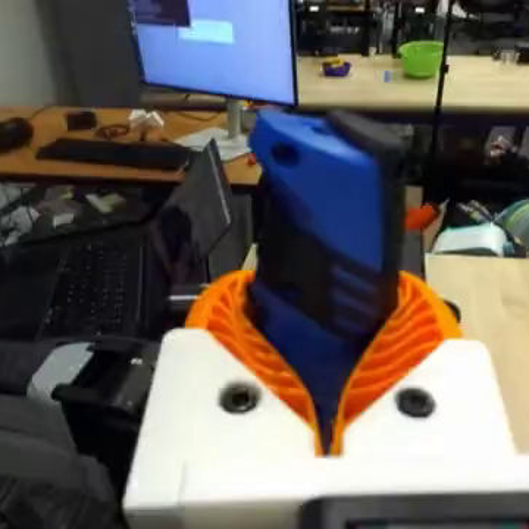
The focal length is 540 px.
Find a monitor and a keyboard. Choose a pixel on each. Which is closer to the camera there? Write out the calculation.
Monitor: pixel (216, 43), depth ≈ 154.6 cm
Keyboard: pixel (94, 299), depth ≈ 78.3 cm
Depths: 78.3 < 154.6
Closer: keyboard
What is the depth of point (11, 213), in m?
2.505
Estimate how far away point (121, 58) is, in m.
2.808
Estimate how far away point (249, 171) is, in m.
1.450
